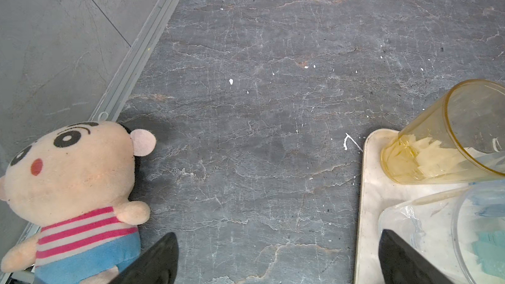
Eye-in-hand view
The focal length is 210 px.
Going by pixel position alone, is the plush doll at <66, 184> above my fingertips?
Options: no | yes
yes

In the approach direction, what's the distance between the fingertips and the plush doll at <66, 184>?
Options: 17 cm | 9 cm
9 cm

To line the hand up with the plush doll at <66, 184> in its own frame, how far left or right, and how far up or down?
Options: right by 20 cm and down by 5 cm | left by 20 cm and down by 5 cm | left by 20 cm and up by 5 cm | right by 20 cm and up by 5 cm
left by 20 cm and down by 5 cm

